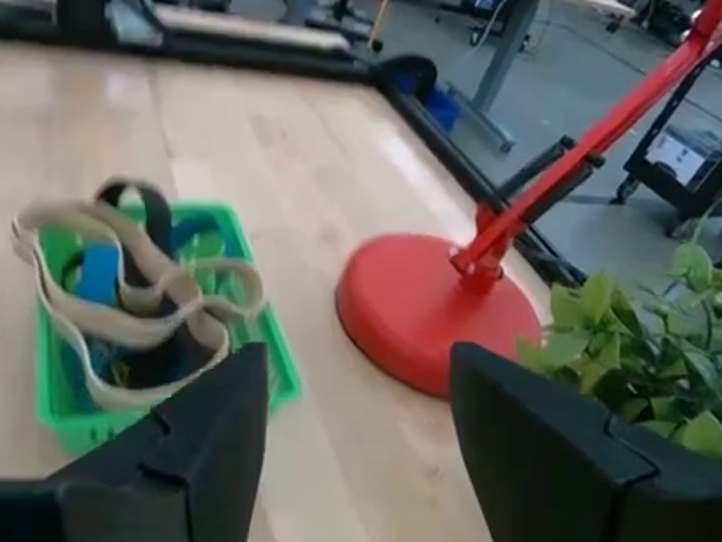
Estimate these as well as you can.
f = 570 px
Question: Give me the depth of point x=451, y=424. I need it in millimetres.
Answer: The estimated depth of point x=451, y=424 from the camera is 360 millimetres.

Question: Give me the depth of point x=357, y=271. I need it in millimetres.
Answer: The estimated depth of point x=357, y=271 from the camera is 401 millimetres.

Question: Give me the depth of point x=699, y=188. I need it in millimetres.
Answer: The estimated depth of point x=699, y=188 from the camera is 2662 millimetres.

